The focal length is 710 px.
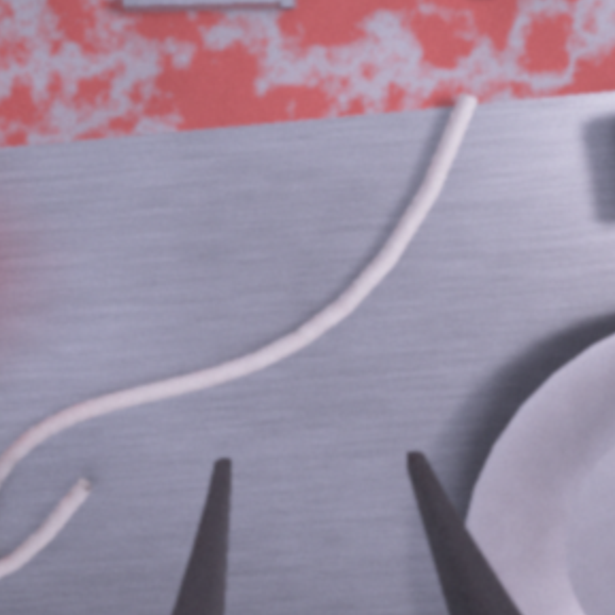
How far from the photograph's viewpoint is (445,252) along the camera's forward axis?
0.797ft

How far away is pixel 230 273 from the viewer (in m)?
0.243

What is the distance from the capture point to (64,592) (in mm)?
267

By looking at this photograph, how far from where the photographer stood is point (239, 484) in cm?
25.9

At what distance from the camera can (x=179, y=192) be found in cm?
23.7

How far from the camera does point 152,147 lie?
0.233 meters

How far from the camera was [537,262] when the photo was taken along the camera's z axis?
0.244 meters

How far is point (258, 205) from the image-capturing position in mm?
238

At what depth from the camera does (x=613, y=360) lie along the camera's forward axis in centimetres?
23.7
